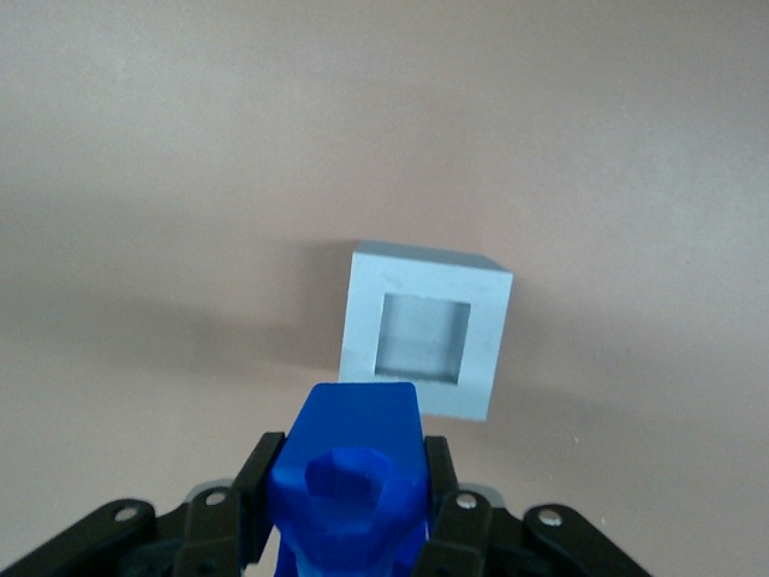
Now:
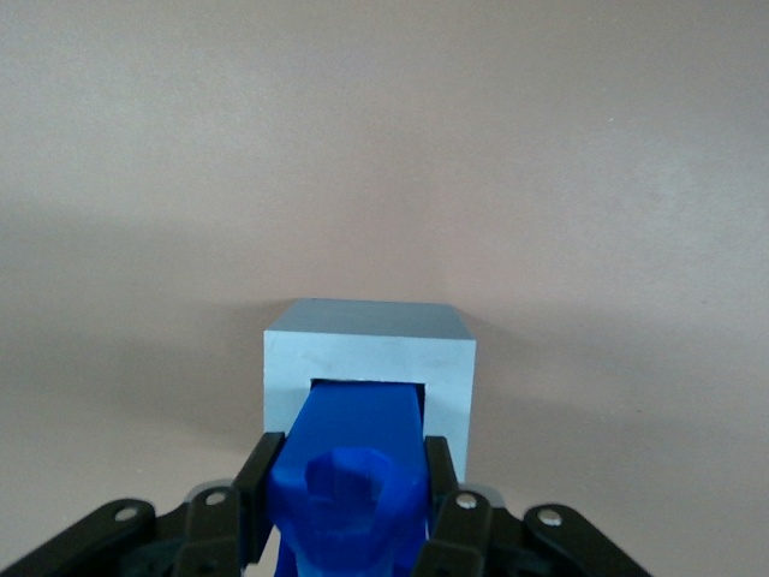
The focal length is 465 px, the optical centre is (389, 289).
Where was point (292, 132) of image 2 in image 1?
[363, 102]
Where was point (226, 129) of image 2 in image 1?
[309, 95]
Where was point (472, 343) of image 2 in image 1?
[510, 276]
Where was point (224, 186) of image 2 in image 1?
[303, 143]
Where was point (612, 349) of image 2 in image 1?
[610, 297]
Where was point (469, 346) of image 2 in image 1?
[507, 278]
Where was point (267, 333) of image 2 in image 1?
[354, 255]
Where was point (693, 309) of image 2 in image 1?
[679, 268]
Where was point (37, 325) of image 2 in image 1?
[140, 251]
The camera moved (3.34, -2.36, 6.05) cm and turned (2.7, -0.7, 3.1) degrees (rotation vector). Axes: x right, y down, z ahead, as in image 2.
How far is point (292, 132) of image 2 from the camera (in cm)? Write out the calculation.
Match in image 1: (363, 102)
Lens distortion: small
With the camera's turn undone = (363, 102) rotated by (-2.7, 0.7, -3.1) degrees = (360, 129)
Shift in x = 360 - 292 = 68 px
Pixels from centre = 360 - 389 = -29 px
Depth = (focal length * move right - pixels from centre * move ahead) / shift = (465 * 3.34 - (-29) * 6.05) / 68 = (1553.1 - (-175.45)) / 68 = 1728.55 / 68 = 25.4 cm
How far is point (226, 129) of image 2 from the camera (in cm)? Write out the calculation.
Match in image 1: (309, 95)
Lens distortion: small
With the camera's turn undone = (309, 95) rotated by (-2.7, 0.7, -3.1) degrees = (307, 125)
Shift in x = 307 - 226 = 81 px
Pixels from centre = 307 - 389 = -82 px
Depth = (focal length * move right - pixels from centre * move ahead) / shift = (465 * 3.34 - (-82) * 6.05) / 81 = (1553.1 - (-496.1)) / 81 = 2049.2 / 81 = 25.3 cm
